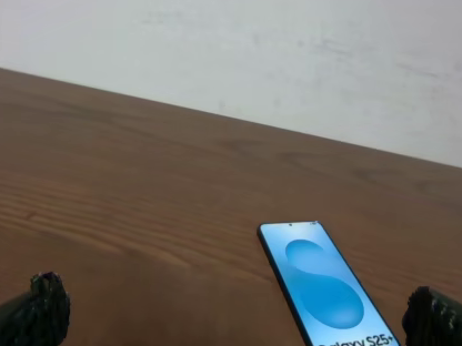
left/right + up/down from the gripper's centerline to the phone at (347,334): 8.6 cm right and 15.7 cm down
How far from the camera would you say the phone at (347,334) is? approximately 27.9 cm
